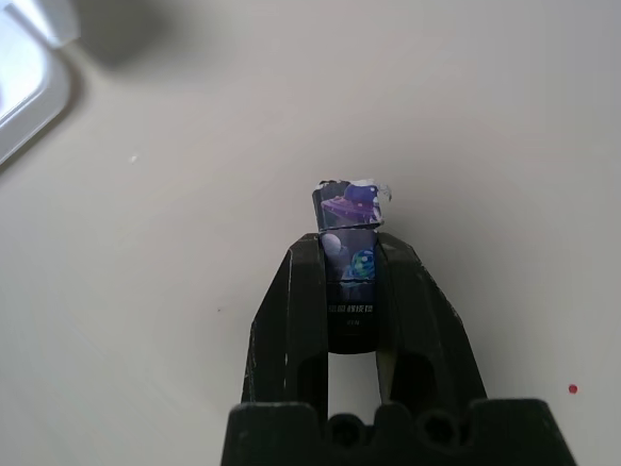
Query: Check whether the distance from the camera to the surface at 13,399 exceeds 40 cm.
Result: No
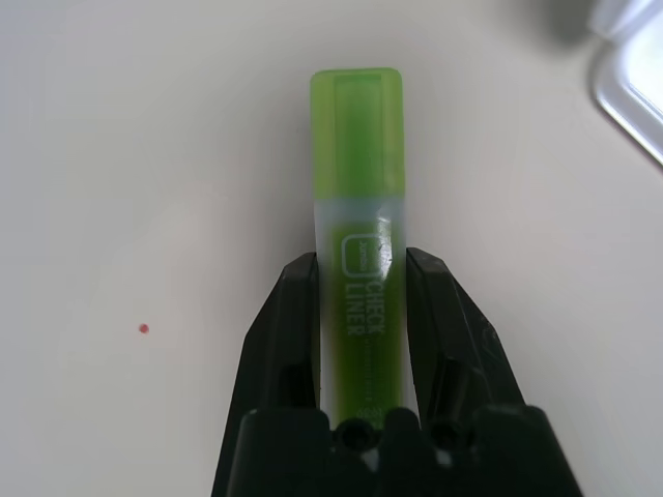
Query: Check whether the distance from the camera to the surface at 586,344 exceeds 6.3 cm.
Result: Yes
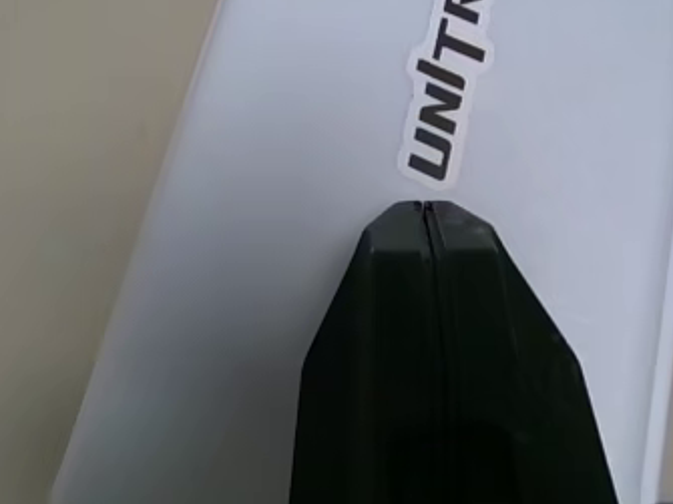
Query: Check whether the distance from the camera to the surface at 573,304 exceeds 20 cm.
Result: No
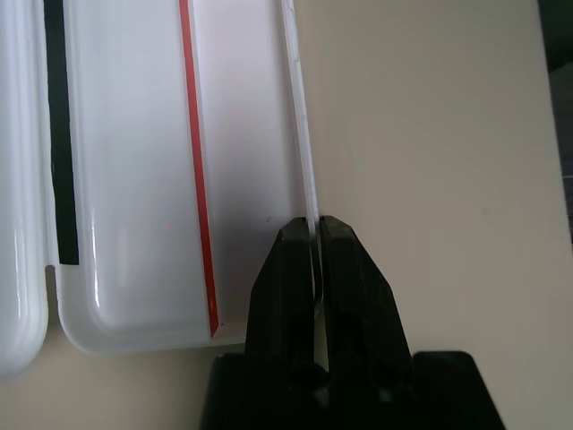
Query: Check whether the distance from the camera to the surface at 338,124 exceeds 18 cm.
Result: No
